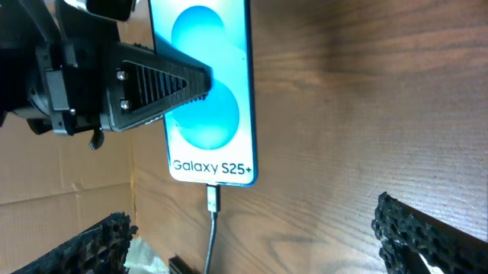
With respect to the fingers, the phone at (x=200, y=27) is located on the left.
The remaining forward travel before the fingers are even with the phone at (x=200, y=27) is 10.9 cm.
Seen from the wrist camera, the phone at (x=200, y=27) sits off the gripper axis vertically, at 6.9 cm up.
